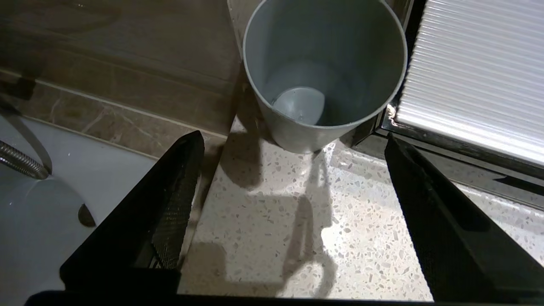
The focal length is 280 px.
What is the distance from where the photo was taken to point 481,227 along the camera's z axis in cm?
8.2

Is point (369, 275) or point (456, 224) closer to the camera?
point (456, 224)

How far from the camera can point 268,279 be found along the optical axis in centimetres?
21.5

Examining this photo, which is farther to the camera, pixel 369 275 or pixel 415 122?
pixel 369 275

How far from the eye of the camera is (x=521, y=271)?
2.73 inches

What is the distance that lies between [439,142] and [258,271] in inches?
6.23

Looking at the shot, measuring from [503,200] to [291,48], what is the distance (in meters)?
0.213

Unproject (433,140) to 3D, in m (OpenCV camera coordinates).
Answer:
(0.098, -0.010, 0.164)

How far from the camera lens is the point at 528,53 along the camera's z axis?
180mm

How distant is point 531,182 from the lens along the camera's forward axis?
17.2cm

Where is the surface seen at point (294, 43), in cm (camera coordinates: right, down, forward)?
(1.6, -8.2, 19.6)

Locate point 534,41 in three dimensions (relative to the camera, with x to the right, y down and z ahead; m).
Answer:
(0.176, -0.077, 0.181)

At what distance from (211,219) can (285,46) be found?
0.146 meters

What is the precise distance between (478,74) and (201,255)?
23.7 cm

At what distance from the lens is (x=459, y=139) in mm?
164

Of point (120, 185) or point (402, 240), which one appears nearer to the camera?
point (402, 240)

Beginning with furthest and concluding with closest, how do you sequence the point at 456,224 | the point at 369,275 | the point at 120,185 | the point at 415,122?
1. the point at 120,185
2. the point at 369,275
3. the point at 415,122
4. the point at 456,224

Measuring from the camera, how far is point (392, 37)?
0.488ft

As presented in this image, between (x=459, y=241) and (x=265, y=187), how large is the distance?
0.159 m

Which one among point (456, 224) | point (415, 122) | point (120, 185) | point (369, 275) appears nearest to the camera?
point (456, 224)

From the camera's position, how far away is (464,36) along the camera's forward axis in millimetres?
183

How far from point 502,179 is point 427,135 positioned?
0.071 m

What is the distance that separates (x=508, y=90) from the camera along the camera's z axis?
6.86 inches
